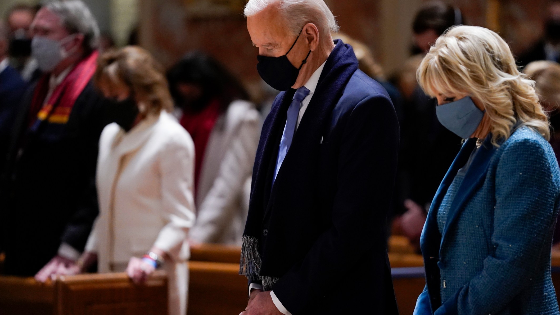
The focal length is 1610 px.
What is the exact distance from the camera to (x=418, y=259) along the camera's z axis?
27.1ft

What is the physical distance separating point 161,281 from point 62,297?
61cm

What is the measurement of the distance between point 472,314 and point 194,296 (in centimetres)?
413

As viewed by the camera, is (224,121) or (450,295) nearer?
(450,295)

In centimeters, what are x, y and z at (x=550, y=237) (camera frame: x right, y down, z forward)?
(72, 21, 432)

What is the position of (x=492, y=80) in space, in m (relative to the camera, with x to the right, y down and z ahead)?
(0.59, -0.21, 4.46)

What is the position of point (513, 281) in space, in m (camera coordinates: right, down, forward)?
(0.61, 0.32, 4.19)

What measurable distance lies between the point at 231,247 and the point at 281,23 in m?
4.31

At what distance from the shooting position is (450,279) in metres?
4.56

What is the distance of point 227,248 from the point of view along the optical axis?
889 cm

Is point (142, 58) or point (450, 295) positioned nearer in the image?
point (450, 295)

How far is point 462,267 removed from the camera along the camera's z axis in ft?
14.7

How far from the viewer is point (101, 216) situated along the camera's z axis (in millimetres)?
7530

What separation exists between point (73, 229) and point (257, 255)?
3141 mm

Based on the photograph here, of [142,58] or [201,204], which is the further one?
[201,204]

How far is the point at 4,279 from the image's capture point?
26.8ft

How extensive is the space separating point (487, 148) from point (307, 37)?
27.0 inches

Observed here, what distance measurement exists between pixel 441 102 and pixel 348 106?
27 cm

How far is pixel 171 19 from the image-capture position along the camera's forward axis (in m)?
17.9

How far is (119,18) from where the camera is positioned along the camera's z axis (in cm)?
2863

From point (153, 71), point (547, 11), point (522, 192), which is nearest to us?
point (522, 192)

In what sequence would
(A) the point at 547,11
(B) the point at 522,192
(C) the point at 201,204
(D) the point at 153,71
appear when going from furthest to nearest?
1. (A) the point at 547,11
2. (C) the point at 201,204
3. (D) the point at 153,71
4. (B) the point at 522,192

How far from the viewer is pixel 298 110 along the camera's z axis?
492 cm
